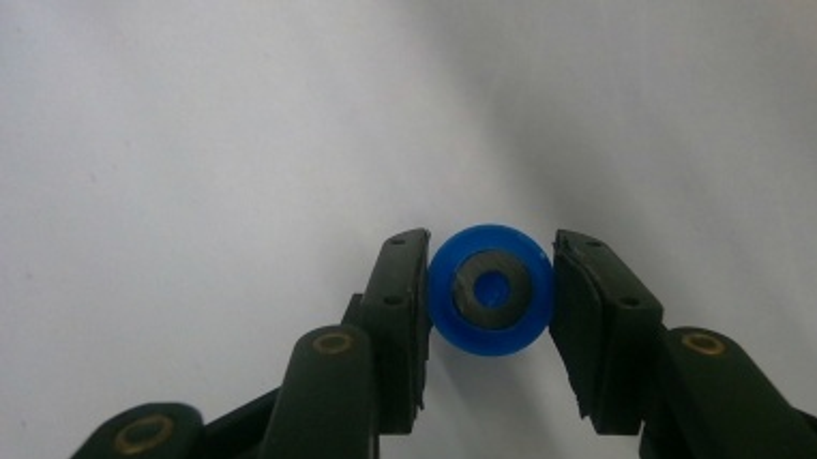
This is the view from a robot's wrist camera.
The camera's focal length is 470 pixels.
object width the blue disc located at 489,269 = 2.4 centimeters
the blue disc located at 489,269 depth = 8.9 centimeters
